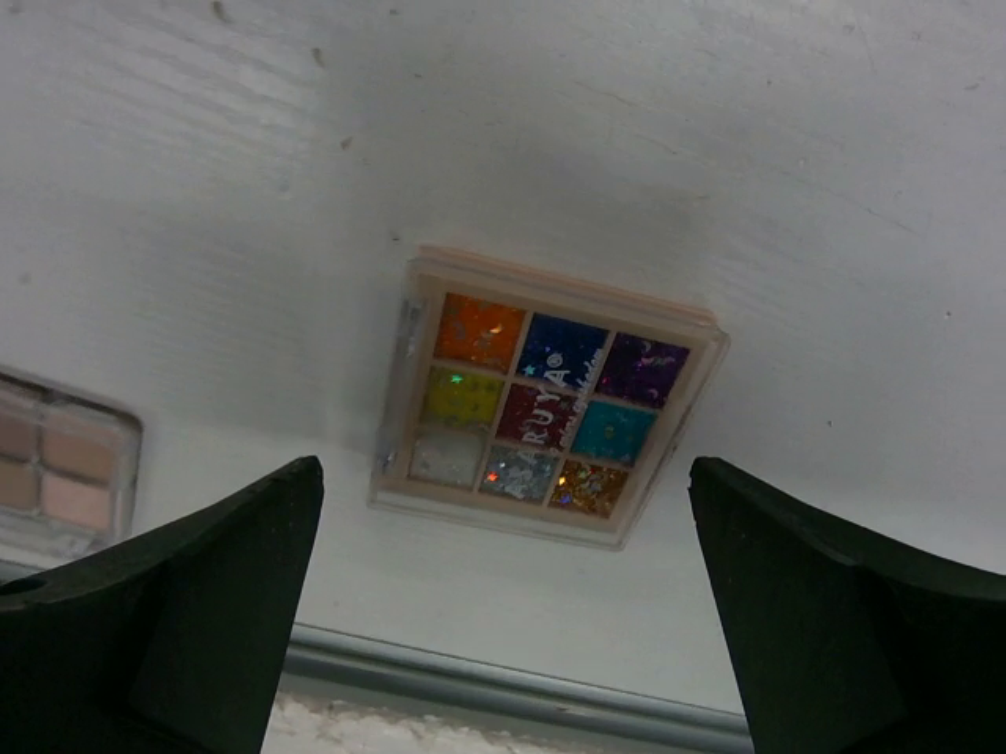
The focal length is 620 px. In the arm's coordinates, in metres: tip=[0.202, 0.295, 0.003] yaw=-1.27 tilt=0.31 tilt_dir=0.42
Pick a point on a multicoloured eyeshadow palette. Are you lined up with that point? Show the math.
Multicoloured eyeshadow palette: at (549, 401)
Where the gripper would land: (504, 452)
Gap right in the image ≈ 0.011 m
Gap up in the image ≈ 0.016 m
Image right, in the arm's axes = (cos(yaw), sin(yaw)) = (cos(-1.27), sin(-1.27)) = (0.296, -0.955)
Image up, in the arm's axes = (-sin(yaw), cos(yaw)) = (0.955, 0.296)
Move = gap right * image right + gap up * image up = 0.011 * (0.296, -0.955) + 0.016 * (0.955, 0.296) = (0.019, -0.006) m
New position = tip + move = (0.202, 0.295) + (0.019, -0.006) = (0.221, 0.289) m
Distance to move = sqrt(0.019^2 + (-0.006)^2) = 0.01992 m
Lined up (within 0.02 m)? 0.01992 < 0.02, so yes
